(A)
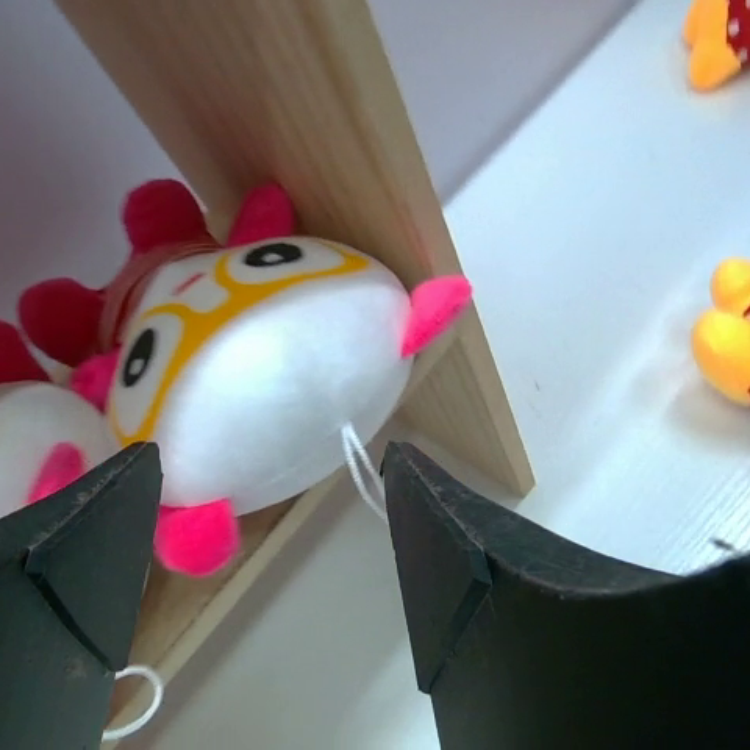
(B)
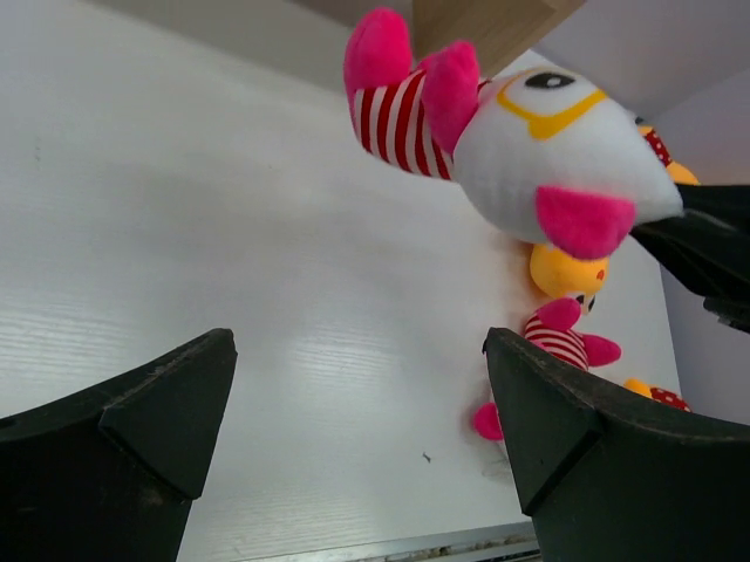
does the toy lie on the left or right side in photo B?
right
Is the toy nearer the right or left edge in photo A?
right
